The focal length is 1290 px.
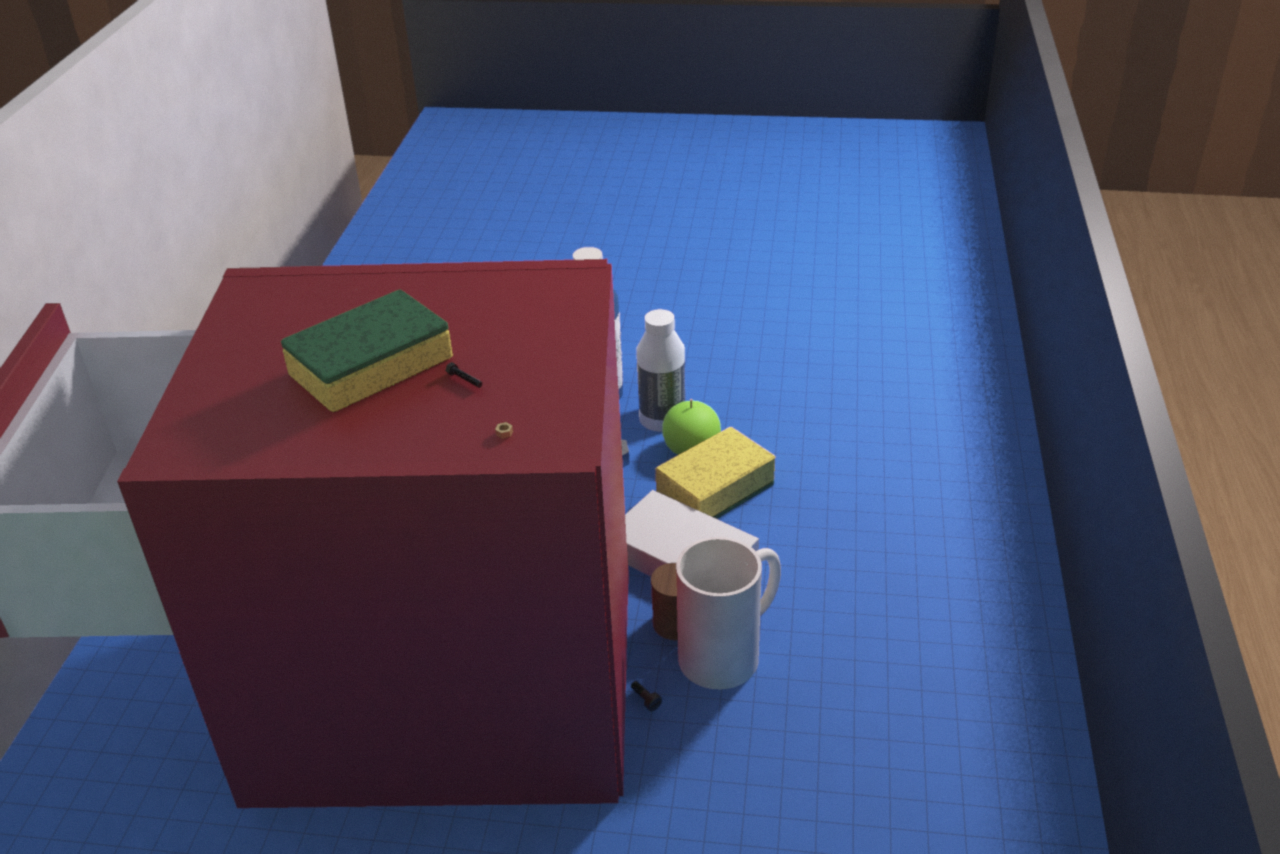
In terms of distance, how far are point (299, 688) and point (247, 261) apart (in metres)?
1.001

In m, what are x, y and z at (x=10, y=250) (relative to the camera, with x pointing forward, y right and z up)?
(1.257, -0.615, 0.172)

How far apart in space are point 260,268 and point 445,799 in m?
0.439

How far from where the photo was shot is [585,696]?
924 millimetres

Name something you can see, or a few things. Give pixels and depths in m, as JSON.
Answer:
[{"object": "mug", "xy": [722, 618], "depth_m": 1.036}, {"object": "bolt", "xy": [647, 696], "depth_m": 1.070}]

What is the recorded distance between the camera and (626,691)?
42.89 inches

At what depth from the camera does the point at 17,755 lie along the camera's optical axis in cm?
105.7

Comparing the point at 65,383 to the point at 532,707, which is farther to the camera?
the point at 65,383

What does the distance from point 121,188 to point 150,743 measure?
681 millimetres

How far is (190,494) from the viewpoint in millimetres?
811

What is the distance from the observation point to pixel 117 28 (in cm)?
142.9

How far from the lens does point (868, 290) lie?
1583 mm

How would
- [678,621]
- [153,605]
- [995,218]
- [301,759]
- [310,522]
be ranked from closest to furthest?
1. [310,522]
2. [153,605]
3. [301,759]
4. [678,621]
5. [995,218]

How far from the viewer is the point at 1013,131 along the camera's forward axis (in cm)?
164.6

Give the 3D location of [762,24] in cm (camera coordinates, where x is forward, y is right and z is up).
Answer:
(190.9, 18.2, 59.7)

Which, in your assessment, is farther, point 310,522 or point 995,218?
point 995,218

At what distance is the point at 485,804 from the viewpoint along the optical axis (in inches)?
39.48

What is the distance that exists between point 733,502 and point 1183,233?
2320 mm
